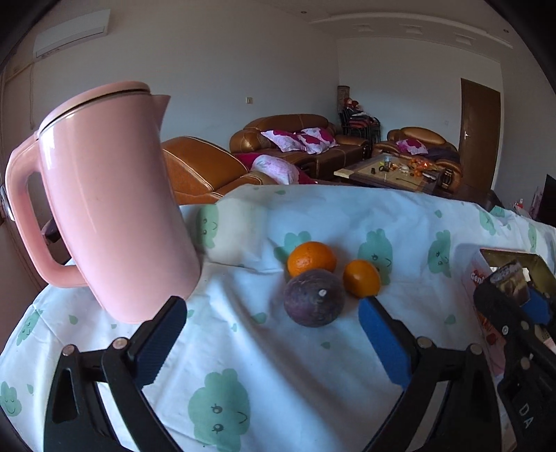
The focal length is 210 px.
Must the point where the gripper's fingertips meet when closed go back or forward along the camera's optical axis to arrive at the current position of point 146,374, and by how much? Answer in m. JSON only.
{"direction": "back", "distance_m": 0.073}

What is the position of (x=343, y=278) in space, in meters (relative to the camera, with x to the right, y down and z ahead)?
(0.070, 0.040, 0.197)

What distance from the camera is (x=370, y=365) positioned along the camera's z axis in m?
0.13

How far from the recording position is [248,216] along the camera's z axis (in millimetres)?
247

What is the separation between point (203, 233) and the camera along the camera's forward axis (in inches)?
10.36

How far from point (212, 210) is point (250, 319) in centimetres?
14.5

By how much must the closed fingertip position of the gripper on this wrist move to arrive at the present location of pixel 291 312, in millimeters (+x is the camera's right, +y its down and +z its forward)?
(16, 24, 30)

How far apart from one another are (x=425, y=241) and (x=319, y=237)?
134 millimetres

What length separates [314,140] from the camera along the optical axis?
2.48 metres

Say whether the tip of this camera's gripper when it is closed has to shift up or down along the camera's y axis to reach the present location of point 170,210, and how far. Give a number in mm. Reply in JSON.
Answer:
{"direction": "up", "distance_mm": 61}

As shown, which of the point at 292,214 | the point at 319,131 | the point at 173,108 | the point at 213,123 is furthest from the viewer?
the point at 319,131

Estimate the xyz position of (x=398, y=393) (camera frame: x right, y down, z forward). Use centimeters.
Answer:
(9.5, 11.6, 10.6)

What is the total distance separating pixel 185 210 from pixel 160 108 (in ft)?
0.52

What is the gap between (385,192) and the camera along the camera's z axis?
0.794ft

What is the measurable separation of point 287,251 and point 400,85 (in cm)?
458.3

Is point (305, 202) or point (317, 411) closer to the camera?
point (317, 411)

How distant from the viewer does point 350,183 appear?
152.3cm

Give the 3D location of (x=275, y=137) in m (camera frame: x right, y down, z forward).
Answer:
(0.039, -1.130, 2.201)

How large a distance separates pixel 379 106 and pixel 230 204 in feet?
14.90

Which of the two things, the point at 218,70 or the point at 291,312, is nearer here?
the point at 291,312

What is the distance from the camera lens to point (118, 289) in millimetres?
155

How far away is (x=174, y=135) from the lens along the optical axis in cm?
186.9

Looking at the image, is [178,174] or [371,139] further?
[371,139]

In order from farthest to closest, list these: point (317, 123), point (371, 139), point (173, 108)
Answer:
point (371, 139) > point (317, 123) > point (173, 108)

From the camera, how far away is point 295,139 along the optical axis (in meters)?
2.23

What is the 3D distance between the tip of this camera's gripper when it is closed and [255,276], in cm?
8.7

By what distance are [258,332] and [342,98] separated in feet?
15.87
